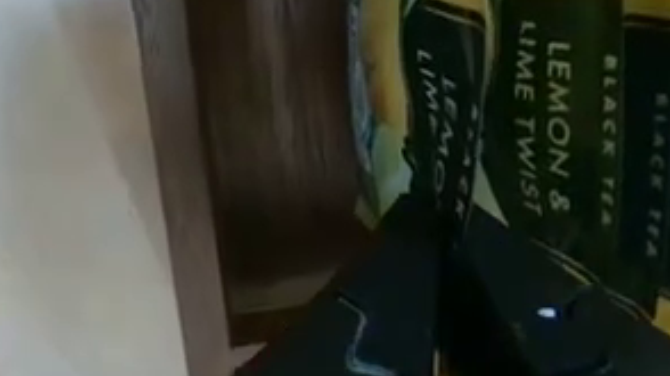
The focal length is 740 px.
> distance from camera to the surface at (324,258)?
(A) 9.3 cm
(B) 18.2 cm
B
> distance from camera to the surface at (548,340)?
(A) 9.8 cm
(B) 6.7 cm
B
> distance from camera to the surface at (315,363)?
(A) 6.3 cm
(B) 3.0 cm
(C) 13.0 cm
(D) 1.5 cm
A
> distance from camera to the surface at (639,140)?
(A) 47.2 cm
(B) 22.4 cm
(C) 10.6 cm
C
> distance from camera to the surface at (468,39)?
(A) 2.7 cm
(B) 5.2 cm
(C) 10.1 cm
C
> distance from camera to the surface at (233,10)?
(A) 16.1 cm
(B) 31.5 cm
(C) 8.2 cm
A
